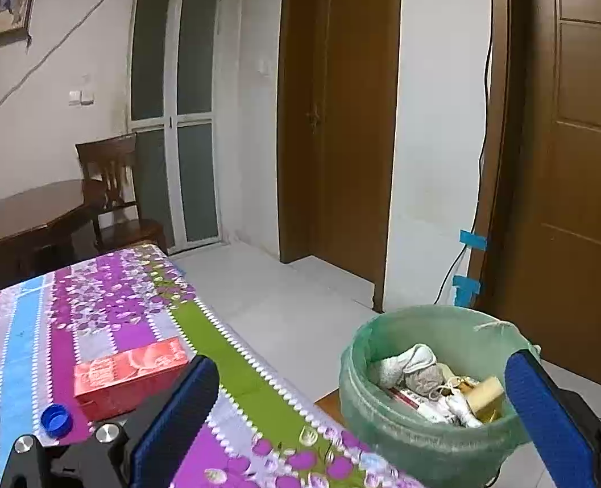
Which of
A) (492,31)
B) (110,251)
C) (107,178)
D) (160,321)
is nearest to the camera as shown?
(160,321)

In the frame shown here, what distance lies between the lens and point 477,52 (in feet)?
3.36

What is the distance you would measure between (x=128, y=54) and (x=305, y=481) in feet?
8.03

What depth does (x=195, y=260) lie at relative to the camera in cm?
246.3

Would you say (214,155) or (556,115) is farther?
(214,155)

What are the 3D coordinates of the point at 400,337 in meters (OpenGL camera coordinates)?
(0.143, -0.136, -0.478)

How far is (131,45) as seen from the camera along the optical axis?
183.2cm

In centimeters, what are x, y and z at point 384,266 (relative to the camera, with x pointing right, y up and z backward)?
(40.3, -10.9, -165.3)

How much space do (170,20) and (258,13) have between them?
2.064 ft

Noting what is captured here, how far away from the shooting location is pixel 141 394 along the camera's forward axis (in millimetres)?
296

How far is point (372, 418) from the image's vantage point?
31.6cm

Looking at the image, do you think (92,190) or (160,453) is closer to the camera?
(160,453)

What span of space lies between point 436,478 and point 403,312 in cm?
24.0

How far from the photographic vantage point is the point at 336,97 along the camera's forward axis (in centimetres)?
192.7

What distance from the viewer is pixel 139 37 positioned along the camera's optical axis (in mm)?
1869

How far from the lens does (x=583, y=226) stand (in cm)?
102.3

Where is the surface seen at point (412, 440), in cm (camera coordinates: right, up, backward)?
(10.2, -19.1, -28.6)

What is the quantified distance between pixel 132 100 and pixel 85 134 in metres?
0.39

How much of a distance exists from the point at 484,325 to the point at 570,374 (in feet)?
4.08

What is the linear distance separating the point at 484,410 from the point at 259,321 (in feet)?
4.74

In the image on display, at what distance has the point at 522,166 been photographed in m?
1.19

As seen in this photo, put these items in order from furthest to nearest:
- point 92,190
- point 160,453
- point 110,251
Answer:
1. point 110,251
2. point 92,190
3. point 160,453
